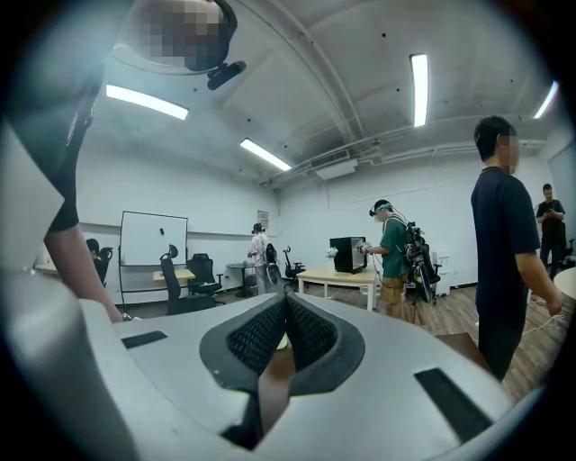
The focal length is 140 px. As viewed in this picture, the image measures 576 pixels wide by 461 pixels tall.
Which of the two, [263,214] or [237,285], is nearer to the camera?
[237,285]

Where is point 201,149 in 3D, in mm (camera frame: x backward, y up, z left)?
(-2529, 1772, 1951)

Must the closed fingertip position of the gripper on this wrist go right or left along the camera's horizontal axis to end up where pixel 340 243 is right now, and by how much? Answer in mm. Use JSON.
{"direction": "right", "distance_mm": 748}

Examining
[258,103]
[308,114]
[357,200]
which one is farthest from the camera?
[357,200]

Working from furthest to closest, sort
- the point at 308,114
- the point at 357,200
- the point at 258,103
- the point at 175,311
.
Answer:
the point at 357,200, the point at 308,114, the point at 258,103, the point at 175,311

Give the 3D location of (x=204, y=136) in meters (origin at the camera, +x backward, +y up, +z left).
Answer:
(-2.262, 1.913, 1.722)

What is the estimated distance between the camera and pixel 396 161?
2.467 metres

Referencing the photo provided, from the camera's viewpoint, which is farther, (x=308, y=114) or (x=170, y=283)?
(x=308, y=114)

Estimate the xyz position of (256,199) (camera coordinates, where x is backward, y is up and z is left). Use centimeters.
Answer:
(-396.2, 85.7, 90.9)

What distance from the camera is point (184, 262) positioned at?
2.244m

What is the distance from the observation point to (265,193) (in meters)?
4.222

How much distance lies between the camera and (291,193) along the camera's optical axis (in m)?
4.336

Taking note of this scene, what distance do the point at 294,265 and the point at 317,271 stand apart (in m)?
2.123

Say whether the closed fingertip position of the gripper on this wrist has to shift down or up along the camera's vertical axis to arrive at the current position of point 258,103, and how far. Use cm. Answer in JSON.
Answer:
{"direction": "up", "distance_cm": 217.7}

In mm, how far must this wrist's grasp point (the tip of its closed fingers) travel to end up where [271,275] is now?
2581

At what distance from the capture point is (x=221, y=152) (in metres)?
2.842

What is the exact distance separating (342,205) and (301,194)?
1.325 m

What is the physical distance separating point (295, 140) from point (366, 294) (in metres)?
3.718

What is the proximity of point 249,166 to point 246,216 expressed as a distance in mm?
1383

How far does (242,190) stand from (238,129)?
1.623 m

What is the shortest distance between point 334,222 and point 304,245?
106.5cm

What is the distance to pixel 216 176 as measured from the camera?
3029mm

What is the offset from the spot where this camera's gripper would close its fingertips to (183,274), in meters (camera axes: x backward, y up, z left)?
(-1.700, -0.686, 1.662)

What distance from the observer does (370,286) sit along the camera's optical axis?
126.2cm

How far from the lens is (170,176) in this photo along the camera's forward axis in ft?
7.244

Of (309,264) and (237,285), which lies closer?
(237,285)

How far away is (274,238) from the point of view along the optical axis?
14.231 ft
